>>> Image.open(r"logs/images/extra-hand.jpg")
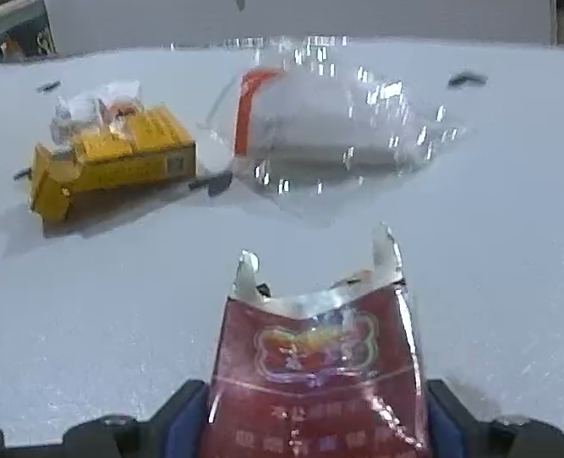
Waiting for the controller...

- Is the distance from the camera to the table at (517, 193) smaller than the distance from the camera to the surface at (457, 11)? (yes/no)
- Yes.
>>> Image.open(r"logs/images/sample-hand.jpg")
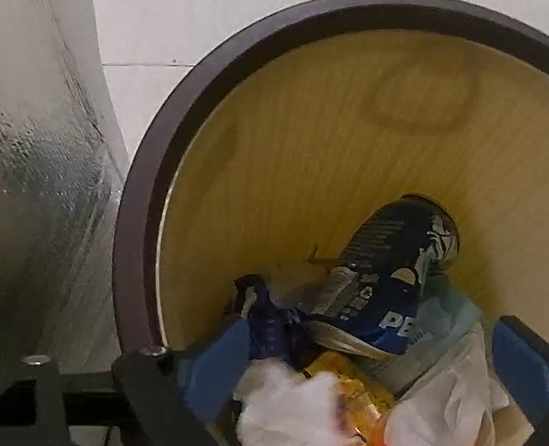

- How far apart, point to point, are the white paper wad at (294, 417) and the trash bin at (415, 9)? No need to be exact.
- 0.22 m.
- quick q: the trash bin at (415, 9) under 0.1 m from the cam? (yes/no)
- No.
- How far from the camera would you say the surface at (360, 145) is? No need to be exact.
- 0.30 m.
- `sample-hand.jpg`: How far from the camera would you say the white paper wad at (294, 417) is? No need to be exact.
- 0.28 m.
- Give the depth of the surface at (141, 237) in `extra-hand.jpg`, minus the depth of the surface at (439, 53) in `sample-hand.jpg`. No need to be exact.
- 0.08 m.
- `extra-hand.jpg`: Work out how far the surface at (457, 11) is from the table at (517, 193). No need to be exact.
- 0.79 m.
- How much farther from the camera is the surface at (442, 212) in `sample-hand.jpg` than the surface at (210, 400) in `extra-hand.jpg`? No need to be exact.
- 0.19 m.
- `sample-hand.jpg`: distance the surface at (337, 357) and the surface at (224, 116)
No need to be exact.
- 0.18 m.
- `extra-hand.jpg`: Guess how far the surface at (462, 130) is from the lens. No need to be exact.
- 0.35 m.
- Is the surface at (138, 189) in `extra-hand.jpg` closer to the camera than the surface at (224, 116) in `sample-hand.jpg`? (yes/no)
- No.
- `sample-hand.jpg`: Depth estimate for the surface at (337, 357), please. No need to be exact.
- 0.32 m.
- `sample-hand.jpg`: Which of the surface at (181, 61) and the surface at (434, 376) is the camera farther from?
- The surface at (181, 61).
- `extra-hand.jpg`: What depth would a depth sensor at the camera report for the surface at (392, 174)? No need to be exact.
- 0.32 m.
